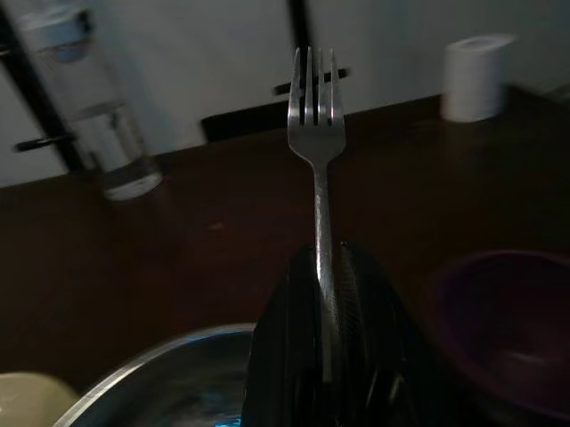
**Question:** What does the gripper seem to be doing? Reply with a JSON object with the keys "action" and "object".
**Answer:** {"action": "holding", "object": "fork"}

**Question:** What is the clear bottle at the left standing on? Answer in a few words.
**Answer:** On the dark tabletop

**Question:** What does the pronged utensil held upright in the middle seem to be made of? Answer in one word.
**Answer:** Metal

**Question:** Which is the more distant of the point at [451, 68] and the fork at [316, 178]?
**Answer:** The point at [451, 68].

**Question:** What's the camera's distance to the point at [134, 208]? A rough figure will do.
**Answer:** 48 cm.

**Question:** Which lies at the greater depth: the point at [126, 151] or the point at [194, 237]?
**Answer:** The point at [126, 151].

